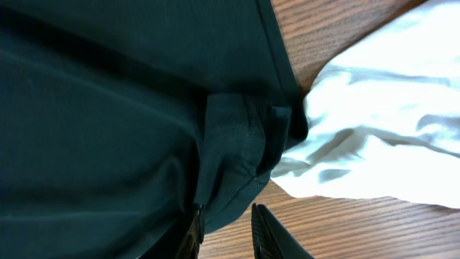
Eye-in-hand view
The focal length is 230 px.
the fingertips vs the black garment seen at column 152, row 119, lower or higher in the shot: lower
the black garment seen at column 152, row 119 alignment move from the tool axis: left by 5.1 cm, up by 1.1 cm
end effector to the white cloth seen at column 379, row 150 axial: 4.5 cm
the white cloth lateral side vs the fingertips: right
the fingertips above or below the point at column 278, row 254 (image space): above
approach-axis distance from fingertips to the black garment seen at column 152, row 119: 7.5 cm
